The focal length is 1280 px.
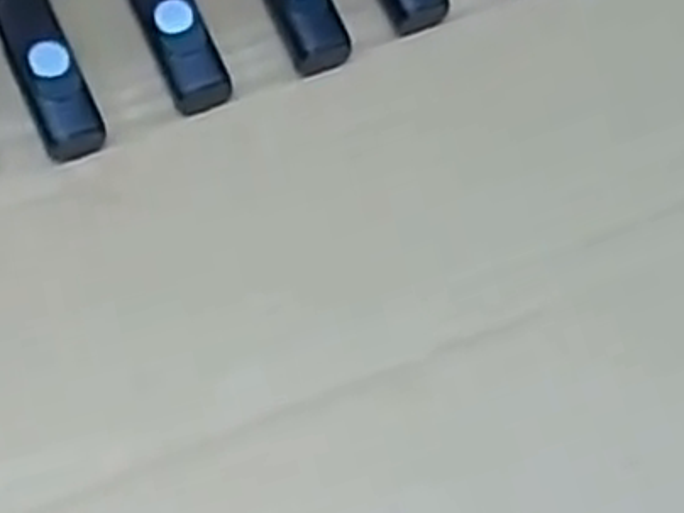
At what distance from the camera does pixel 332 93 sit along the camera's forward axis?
0.337 meters

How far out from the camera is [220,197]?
325 millimetres

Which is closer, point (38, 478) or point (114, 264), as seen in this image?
point (38, 478)

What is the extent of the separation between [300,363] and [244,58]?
87 millimetres

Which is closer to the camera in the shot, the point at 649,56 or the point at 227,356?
the point at 227,356

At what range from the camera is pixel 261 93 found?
335 millimetres

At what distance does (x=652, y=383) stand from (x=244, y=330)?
9.9cm

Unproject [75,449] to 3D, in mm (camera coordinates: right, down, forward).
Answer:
(-61, 44, 291)

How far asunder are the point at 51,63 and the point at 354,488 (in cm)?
12.9

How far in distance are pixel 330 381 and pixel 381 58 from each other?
93 mm

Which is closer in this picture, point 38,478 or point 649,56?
point 38,478

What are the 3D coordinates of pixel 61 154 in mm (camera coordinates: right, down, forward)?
(-71, -26, 319)

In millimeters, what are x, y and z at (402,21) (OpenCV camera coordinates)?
(16, -63, 342)

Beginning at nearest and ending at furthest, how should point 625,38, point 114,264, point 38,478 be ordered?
point 38,478 < point 114,264 < point 625,38

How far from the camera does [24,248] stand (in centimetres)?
31.5

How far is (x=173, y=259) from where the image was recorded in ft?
1.040

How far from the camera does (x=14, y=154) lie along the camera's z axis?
32.4cm

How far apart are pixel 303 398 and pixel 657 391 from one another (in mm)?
86

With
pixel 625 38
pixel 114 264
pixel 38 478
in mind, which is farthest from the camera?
pixel 625 38

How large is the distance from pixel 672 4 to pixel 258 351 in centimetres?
15.3

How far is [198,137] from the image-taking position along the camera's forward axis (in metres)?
0.329

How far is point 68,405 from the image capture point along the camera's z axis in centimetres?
29.7

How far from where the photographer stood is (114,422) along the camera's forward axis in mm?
296
